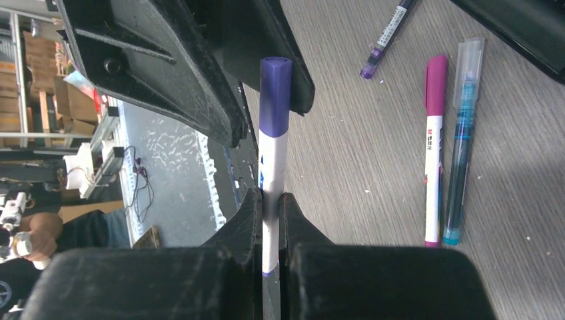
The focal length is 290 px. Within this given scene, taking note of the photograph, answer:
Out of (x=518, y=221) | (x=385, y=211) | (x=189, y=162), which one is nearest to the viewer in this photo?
(x=518, y=221)

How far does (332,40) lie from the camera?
0.902 ft

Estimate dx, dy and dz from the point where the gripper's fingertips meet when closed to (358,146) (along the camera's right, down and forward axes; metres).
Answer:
(0.075, -0.034, 0.112)

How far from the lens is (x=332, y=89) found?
0.28 metres

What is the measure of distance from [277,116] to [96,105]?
353.6 cm

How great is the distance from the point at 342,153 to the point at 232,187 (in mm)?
186

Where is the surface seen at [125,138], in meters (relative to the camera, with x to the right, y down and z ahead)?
(-0.392, -0.064, 0.732)

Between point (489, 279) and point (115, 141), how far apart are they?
34.62 inches

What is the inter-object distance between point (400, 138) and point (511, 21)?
0.10 m

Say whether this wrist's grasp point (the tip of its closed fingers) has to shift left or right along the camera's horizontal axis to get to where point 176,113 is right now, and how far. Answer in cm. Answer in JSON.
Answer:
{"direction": "left", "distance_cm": 3.8}

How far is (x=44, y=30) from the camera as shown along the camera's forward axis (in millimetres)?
676

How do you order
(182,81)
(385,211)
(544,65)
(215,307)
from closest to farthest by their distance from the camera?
(215,307)
(182,81)
(544,65)
(385,211)

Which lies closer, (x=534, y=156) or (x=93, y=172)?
(x=534, y=156)

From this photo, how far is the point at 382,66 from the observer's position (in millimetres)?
240

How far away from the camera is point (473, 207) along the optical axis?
0.650ft

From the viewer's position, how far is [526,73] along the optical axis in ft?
0.57

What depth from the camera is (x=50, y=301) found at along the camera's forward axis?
30 mm

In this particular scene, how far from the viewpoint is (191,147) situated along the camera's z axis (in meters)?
0.48

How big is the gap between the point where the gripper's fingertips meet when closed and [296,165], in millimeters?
170

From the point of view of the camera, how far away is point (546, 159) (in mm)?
170

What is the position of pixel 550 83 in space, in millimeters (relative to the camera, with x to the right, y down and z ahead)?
(159, -47, 167)

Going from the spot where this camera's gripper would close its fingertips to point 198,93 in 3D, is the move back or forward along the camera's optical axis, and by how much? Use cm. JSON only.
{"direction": "back", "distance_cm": 4.9}

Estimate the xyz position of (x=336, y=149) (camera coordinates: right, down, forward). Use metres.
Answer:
(0.055, -0.013, 0.278)

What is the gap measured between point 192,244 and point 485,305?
51.3 cm

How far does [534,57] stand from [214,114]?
0.592ft

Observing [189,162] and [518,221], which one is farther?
[189,162]

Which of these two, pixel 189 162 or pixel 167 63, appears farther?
pixel 189 162
